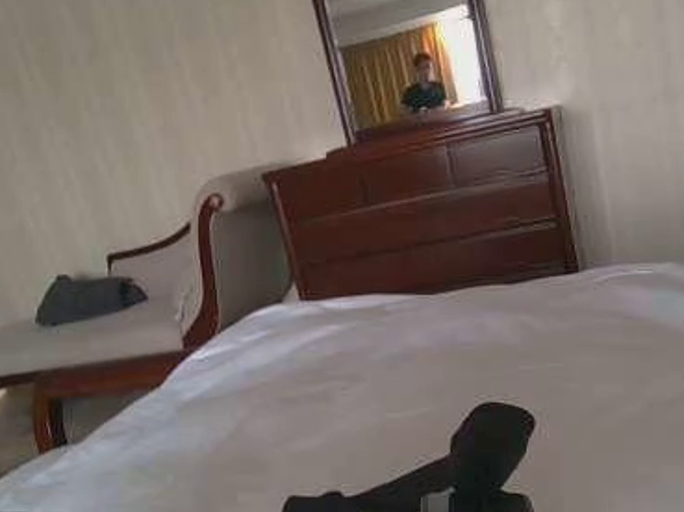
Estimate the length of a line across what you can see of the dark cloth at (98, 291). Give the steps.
Actual span ≈ 43.8 cm
Endpoints: (42, 303), (136, 284)
Span in pixels = √((136 - 42)² + (303 - 284)²) = 96 px
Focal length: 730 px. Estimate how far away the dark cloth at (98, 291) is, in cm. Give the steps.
Depth = focal length · actual span / span in pixels = 730 · 43.8 / 96 = 333.1 cm
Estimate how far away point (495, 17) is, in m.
2.962
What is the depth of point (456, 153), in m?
2.709
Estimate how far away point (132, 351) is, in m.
2.955
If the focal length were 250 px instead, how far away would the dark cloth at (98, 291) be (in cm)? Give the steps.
Depth = focal length · actual span / span in pixels = 250 · 43.8 / 96 = 114.1 cm
